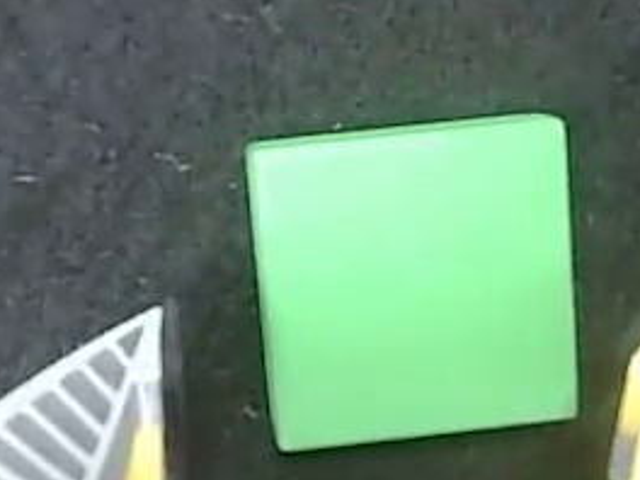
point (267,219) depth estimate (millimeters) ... 129
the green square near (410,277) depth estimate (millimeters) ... 131
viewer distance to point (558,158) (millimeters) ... 129
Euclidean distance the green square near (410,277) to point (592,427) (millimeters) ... 36
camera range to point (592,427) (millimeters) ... 148
